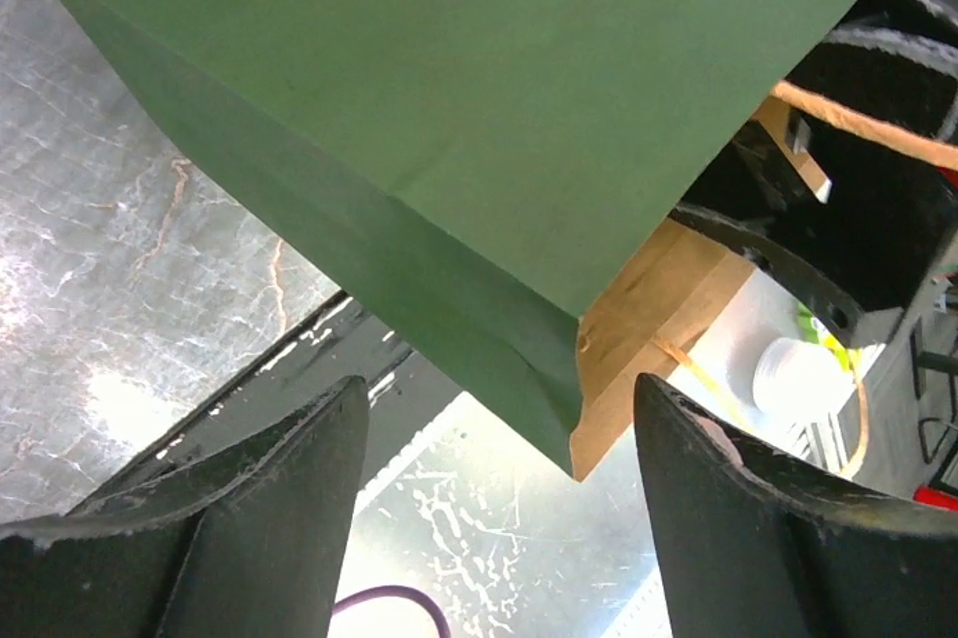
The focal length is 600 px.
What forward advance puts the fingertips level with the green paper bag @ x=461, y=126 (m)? 0.024 m
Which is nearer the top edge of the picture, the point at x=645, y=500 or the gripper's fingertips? the gripper's fingertips
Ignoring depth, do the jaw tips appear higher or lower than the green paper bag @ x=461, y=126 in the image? lower
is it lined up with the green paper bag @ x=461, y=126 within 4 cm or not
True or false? false
